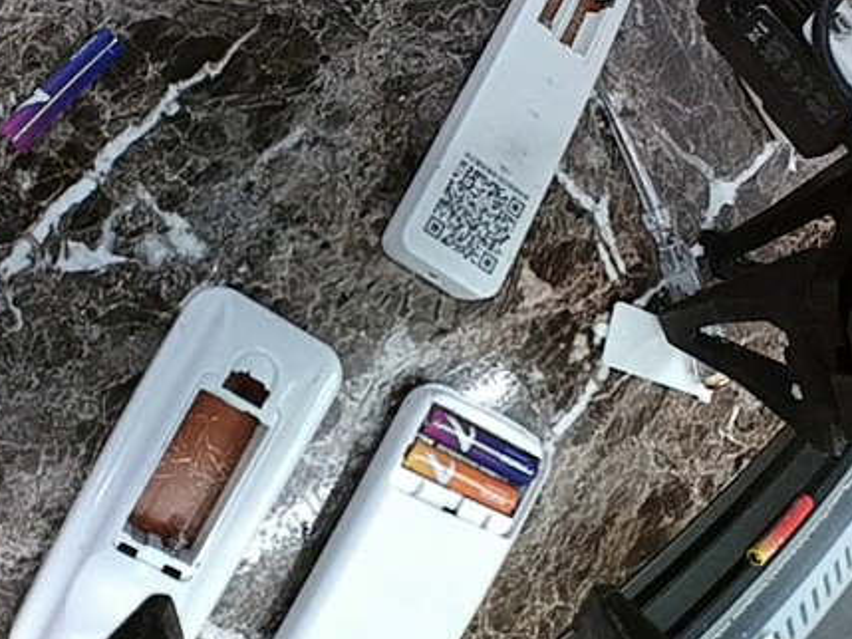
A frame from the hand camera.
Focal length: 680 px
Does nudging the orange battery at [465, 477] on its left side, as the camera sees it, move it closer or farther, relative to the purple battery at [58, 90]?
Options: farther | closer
farther
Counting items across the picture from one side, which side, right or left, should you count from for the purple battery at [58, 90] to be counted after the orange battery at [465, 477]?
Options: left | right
right
